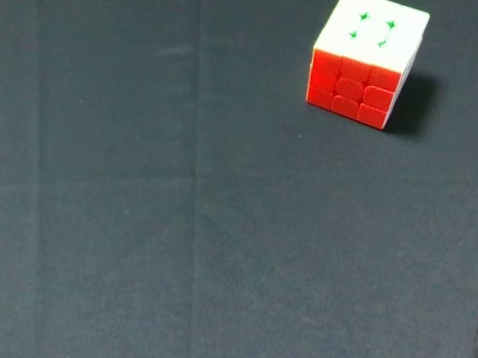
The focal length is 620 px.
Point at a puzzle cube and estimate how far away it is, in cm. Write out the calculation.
Pixel: (367, 44)
Opposite edges: (341, 114), (384, 0)
Apparent size = sqrt((384 - 341)^2 + (114 - 0)^2) = 122 px
Actual size ≈ 8.0 cm
Distance = focal length * actual size / apparent size = 620 * 8.0 / 122 = 40.7 cm
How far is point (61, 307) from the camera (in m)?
0.384
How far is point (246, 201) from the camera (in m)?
0.417
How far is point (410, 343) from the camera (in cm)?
36.5
